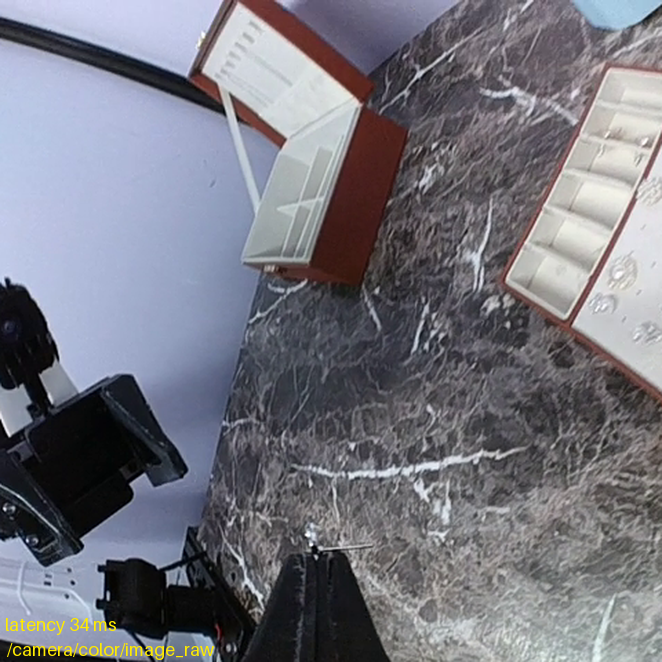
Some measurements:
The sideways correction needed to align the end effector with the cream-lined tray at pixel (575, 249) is 14 centimeters to the right.
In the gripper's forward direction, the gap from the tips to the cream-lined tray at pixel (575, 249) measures 16 centimeters.
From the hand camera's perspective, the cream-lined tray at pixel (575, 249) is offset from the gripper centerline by 3 centimeters up.
